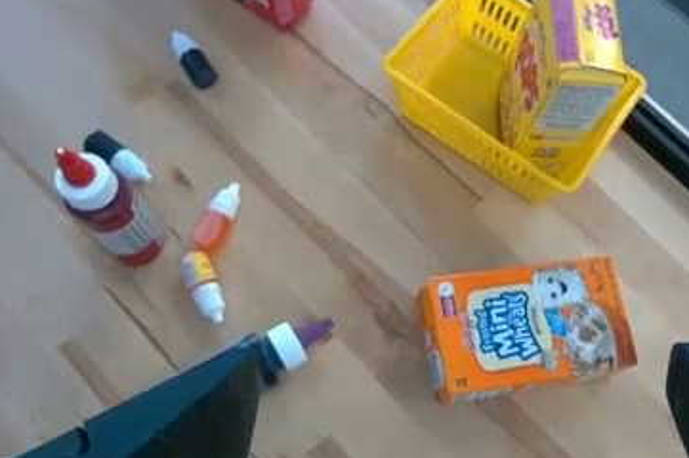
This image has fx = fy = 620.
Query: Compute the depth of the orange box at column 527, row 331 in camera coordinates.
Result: 14.8 inches.
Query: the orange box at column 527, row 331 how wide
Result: 2.9 inches.
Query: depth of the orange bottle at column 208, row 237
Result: 15.7 inches.
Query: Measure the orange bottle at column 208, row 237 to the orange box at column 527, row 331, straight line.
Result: 8.3 inches.
